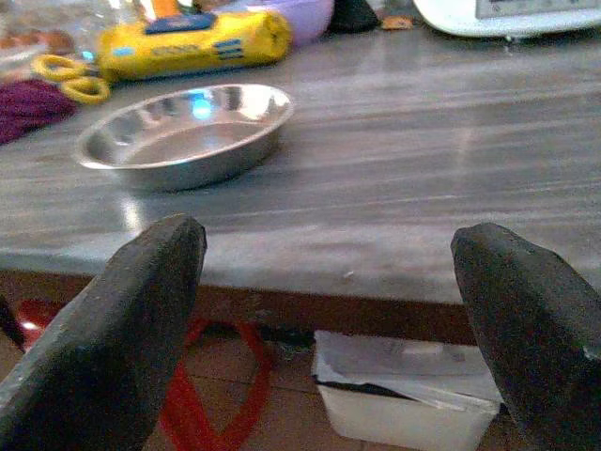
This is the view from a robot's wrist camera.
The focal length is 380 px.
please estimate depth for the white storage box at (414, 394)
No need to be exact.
Approximately 60 centimeters.
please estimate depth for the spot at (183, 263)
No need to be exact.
Approximately 9 centimeters.
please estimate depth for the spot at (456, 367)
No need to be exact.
Approximately 61 centimeters.
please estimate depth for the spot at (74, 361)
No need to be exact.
Approximately 5 centimeters.
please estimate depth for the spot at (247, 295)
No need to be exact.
Approximately 20 centimeters.
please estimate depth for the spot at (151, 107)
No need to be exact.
Approximately 34 centimeters.
